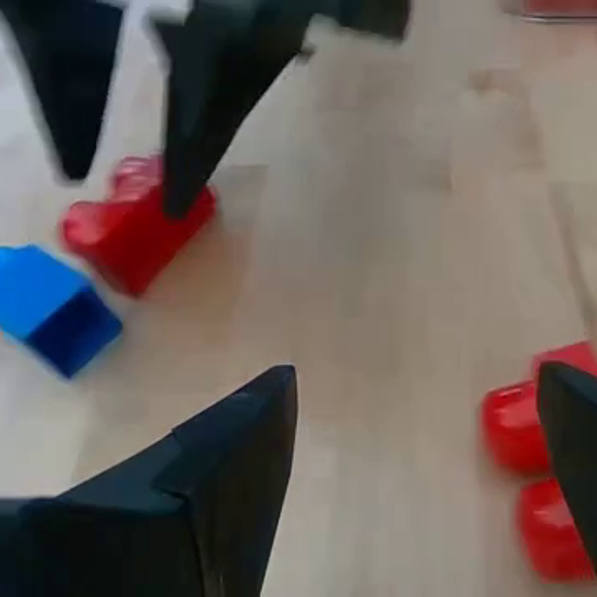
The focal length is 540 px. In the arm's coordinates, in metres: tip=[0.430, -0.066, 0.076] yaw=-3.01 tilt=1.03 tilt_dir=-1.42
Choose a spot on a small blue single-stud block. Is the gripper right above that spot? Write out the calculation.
Small blue single-stud block: pixel (35, 297)
Going straight down, the gripper lands at: (408, 521)
Offset right in the picture ≈ -0.134 m
Offset up in the picture ≈ 0.071 m
Picture right, in the arm's axes = (cos(yaw), sin(yaw)) = (cos(-3.01), sin(-3.01)) = (-0.991, -0.131)
Picture up, in the arm's axes = (-sin(yaw), cos(yaw)) = (0.131, -0.991)
Move = offset right · picture right + offset up · picture up = -0.134 · (-0.991, -0.131) + 0.071 · (0.131, -0.991) = (0.142, -0.053) m
New position = tip + move = (0.430, -0.066) + (0.142, -0.053) = (0.572, -0.119) m
Distance to move = √(0.142² + (-0.053)²) = 0.152 m
Lined up (within 0.02 m)? 0.152 ≥ 0.02, so no
